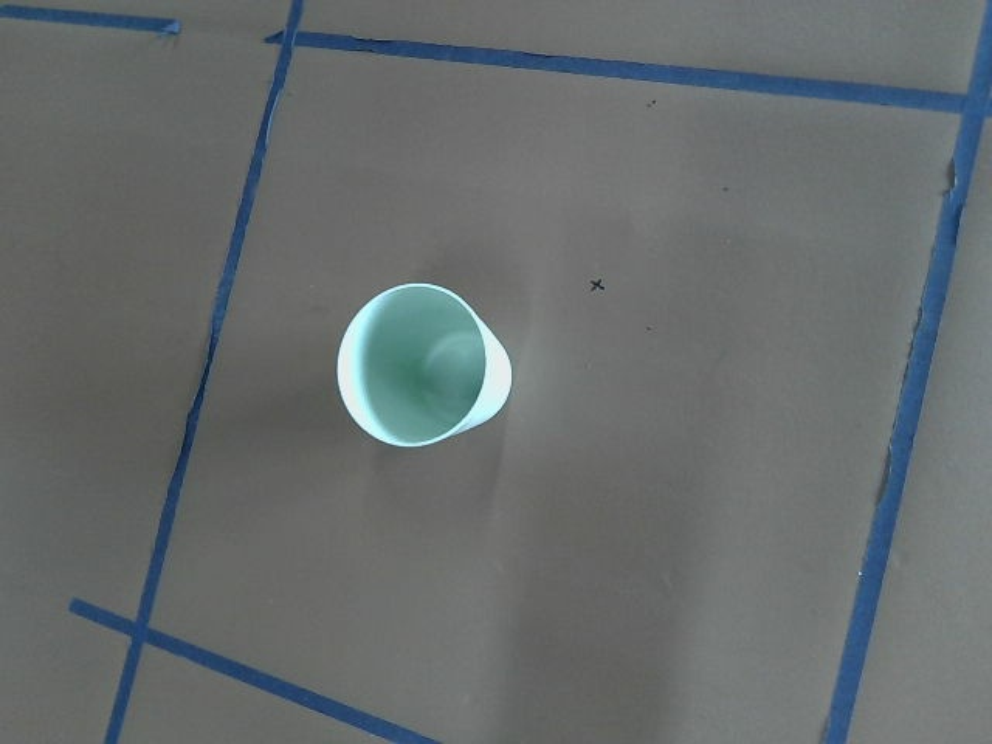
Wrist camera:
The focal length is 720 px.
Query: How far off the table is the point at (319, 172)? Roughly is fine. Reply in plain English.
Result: The point at (319, 172) is 0 cm above the table.
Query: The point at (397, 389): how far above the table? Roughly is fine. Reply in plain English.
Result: Measured up from the table, the point at (397, 389) is at 3 cm.
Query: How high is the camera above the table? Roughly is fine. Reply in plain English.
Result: The camera is 39 cm above the table.
